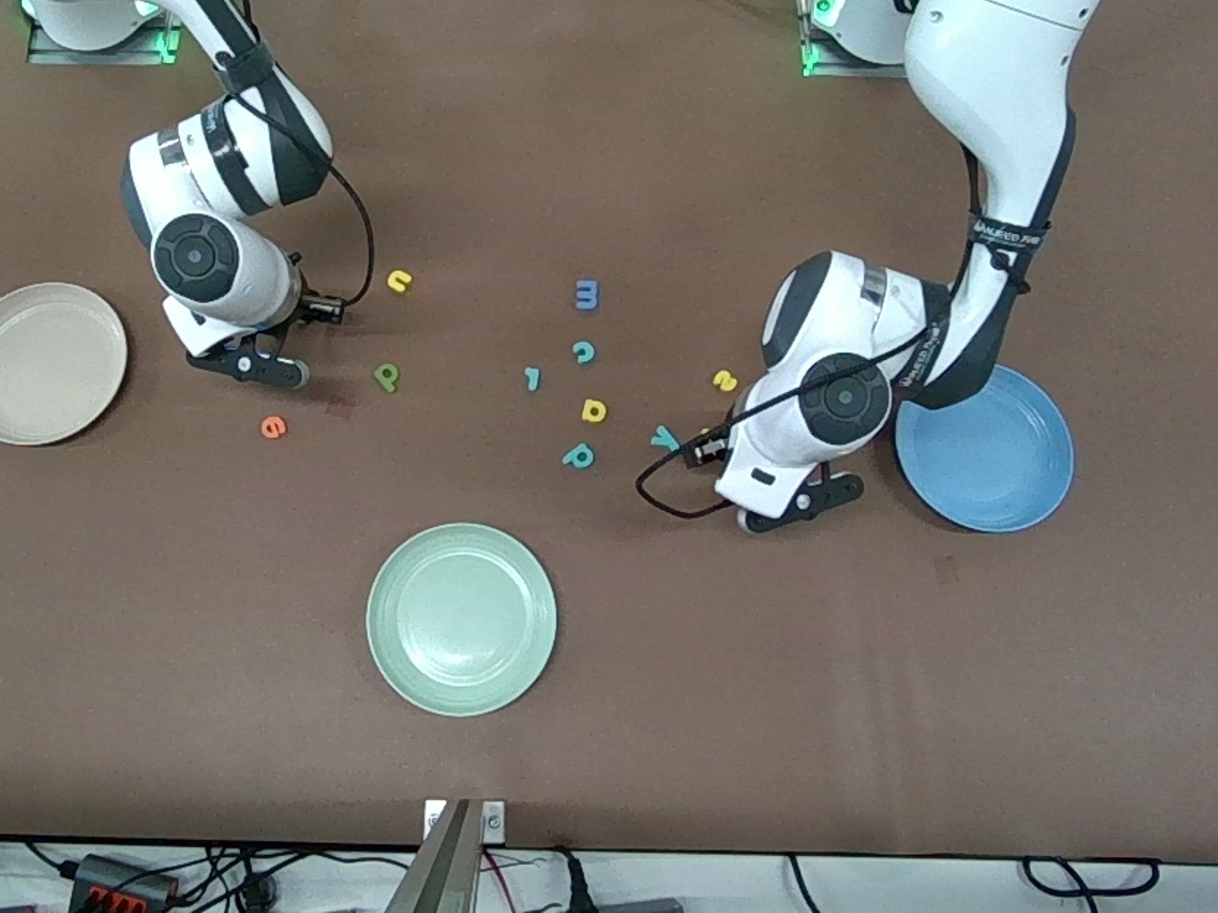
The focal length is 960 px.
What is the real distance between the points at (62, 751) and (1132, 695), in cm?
111.5
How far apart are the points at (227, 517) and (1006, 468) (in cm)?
87.8
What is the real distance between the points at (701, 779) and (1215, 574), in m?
0.611
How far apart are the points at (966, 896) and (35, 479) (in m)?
1.074
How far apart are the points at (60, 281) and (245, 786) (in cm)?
62.0
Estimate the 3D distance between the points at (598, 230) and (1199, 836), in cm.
89.5
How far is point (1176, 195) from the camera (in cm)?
119.9
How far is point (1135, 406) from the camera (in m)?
1.109
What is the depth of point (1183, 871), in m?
0.954
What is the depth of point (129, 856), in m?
0.967
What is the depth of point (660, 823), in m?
0.966
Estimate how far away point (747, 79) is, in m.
1.255
